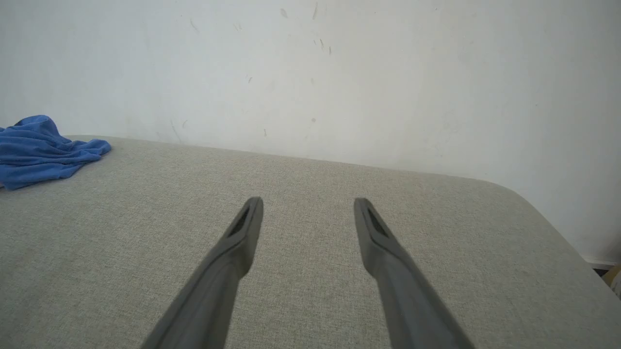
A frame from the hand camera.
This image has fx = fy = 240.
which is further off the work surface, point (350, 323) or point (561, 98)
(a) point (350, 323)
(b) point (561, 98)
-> b
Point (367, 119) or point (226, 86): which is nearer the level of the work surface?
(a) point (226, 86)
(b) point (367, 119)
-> b
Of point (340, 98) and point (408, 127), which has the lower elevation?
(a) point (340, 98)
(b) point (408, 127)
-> b
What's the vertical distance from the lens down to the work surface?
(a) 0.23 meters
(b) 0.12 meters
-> a
